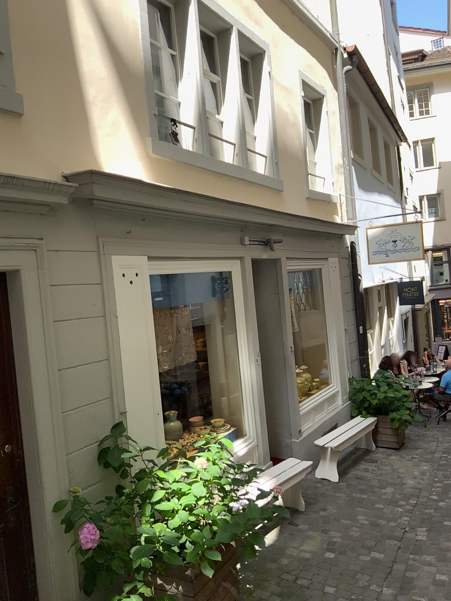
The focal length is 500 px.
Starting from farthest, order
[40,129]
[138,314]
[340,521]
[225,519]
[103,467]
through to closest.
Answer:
1. [340,521]
2. [138,314]
3. [103,467]
4. [40,129]
5. [225,519]

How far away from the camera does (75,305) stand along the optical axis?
10.8 ft

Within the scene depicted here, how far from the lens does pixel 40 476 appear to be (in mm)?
3010

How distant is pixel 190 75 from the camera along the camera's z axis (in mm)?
4688

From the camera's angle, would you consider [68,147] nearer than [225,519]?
No

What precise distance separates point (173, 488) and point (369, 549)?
2.19 metres

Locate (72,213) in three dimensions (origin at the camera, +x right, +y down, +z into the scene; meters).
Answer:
(-1.01, -0.56, 3.31)

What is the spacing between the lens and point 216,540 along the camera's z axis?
2.85 meters

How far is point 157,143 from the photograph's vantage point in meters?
4.26

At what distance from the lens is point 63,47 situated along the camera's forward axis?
3334mm

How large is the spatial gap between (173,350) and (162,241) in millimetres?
1281

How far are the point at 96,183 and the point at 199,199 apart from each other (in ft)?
3.63

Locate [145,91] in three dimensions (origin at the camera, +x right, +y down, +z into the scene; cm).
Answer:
(-65, -168, 405)

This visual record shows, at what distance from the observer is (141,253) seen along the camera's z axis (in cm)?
390

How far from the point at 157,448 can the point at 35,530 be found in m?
0.92

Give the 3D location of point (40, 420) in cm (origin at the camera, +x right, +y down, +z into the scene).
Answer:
(-112, 73, 301)

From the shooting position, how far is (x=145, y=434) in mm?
3688

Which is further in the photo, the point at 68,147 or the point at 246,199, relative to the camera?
the point at 246,199

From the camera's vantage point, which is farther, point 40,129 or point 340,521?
point 340,521

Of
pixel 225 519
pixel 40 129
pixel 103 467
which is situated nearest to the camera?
pixel 225 519

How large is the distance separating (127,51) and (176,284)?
1.91 meters

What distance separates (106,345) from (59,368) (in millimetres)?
470

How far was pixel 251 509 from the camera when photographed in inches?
117
